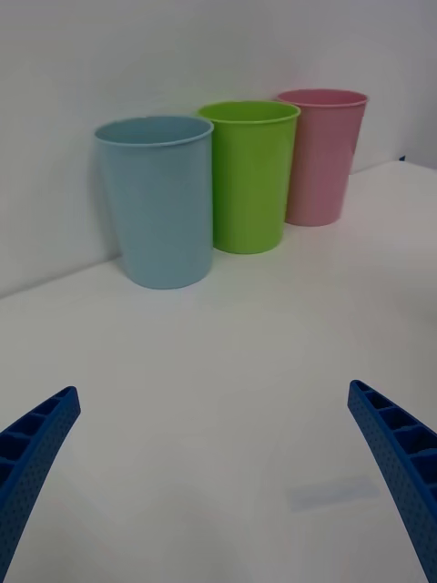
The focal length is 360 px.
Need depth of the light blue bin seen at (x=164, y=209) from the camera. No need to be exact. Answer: about 19 in
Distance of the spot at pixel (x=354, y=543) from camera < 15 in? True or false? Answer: true
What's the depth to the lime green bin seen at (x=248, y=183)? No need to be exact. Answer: about 22 in
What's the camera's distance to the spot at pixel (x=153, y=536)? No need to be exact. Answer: about 11 in
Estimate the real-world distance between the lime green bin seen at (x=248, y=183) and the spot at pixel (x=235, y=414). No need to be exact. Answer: about 14 in
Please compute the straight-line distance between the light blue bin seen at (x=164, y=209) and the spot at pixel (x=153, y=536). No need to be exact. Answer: about 14 in
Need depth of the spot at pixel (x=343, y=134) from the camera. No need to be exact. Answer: about 24 in
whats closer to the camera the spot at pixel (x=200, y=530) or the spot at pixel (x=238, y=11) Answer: the spot at pixel (x=200, y=530)
